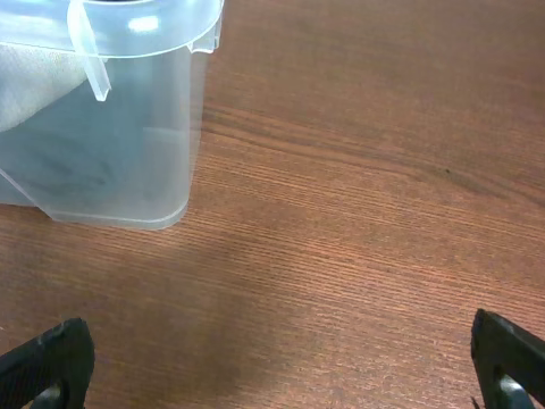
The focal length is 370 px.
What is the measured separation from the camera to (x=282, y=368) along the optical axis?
18.0 cm

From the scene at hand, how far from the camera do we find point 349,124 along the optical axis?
27.5 cm

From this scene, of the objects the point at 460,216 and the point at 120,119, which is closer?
the point at 120,119

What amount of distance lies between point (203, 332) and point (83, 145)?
10.4 cm

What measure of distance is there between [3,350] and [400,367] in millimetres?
190

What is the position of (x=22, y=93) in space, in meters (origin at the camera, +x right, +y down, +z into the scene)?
(-0.080, -0.036, 0.116)

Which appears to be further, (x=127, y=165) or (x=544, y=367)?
(x=127, y=165)

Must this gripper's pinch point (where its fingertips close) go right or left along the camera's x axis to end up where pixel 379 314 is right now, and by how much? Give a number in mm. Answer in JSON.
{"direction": "right", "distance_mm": 60}

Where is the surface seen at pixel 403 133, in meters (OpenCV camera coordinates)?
(0.099, -0.053, 0.278)

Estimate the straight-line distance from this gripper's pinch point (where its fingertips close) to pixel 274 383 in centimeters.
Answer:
9.5

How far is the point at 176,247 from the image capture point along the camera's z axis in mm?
205

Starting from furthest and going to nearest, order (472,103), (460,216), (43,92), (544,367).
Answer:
1. (472,103)
2. (460,216)
3. (43,92)
4. (544,367)

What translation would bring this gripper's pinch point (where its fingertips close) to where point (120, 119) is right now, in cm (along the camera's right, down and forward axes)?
(-5.1, -6.4, 3.3)

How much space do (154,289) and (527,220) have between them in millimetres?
244

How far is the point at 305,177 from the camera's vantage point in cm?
24.4

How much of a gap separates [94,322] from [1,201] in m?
0.088

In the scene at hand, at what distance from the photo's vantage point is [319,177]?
24.5cm

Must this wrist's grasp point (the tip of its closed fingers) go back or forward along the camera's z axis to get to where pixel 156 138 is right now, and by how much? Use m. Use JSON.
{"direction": "forward", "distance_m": 0.046}

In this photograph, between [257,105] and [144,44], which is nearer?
[144,44]

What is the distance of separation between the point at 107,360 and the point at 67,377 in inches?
3.73

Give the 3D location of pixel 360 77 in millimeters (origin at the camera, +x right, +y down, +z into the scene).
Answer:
(73, -106, 307)

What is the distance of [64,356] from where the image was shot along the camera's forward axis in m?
0.084

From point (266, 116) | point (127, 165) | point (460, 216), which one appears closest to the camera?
point (127, 165)

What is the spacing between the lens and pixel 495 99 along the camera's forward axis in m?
0.318

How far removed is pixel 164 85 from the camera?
0.384 ft

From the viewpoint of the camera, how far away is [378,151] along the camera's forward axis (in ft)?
0.868

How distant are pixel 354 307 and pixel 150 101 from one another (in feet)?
0.483
